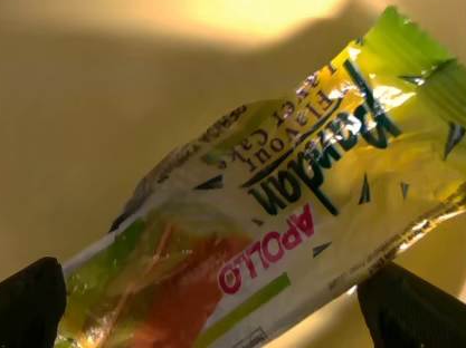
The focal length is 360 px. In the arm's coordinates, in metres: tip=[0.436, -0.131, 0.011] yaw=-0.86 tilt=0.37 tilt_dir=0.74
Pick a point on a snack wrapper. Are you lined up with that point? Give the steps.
Snack wrapper: at (277, 209)
Where the gripper would land: (206, 276)
Error right in the picture ≈ 0.018 m
Error up in the picture ≈ 0.019 m
Picture right, in the arm's axes = (cos(yaw), sin(yaw)) = (cos(-0.86), sin(-0.86)) = (0.652, -0.758)
Picture up, in the arm's axes = (-sin(yaw), cos(yaw)) = (0.758, 0.652)
Move = error right · picture right + error up · picture up = 0.018 · (0.652, -0.758) + 0.019 · (0.758, 0.652) = (0.026, -0.001) m
New position = tip + move = (0.436, -0.131) + (0.026, -0.001) = (0.462, -0.132) m
Distance to move = √(0.026² + (-0.001)²) = 0.026 m
Lined up (within 0.02 m)? 0.026 ≥ 0.02, so no
